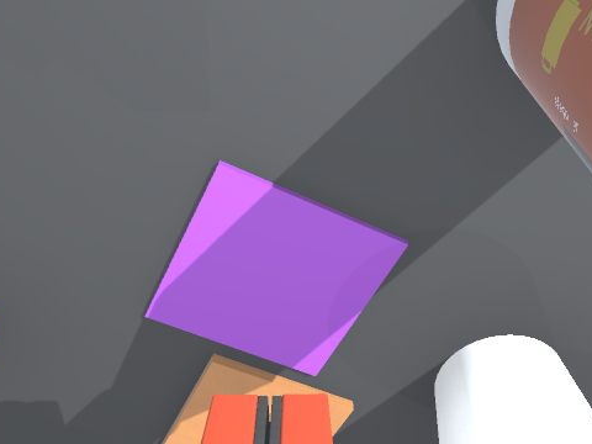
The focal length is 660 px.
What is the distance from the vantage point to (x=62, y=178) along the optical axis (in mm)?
221

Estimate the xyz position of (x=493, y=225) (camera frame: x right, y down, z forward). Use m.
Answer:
(0.069, 0.001, 0.229)

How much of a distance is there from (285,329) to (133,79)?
108mm

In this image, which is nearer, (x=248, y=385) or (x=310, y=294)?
(x=310, y=294)

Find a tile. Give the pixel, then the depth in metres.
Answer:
(271, 271), 0.238 metres

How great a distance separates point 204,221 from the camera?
226 millimetres

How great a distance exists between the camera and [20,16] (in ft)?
0.631

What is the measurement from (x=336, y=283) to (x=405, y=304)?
0.029 metres

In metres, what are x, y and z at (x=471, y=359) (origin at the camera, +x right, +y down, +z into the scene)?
(0.068, 0.053, 0.252)

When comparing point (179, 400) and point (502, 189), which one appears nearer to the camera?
point (502, 189)

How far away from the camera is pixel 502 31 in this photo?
185 mm

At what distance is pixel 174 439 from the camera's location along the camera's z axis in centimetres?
28.4

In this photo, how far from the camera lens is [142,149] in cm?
21.5

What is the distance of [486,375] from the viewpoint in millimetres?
241

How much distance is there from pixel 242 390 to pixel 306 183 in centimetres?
9.6

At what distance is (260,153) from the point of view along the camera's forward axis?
21.5 cm

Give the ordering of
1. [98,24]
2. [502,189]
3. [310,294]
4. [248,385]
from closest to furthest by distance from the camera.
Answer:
[98,24]
[502,189]
[310,294]
[248,385]

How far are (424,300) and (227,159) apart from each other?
3.63 inches
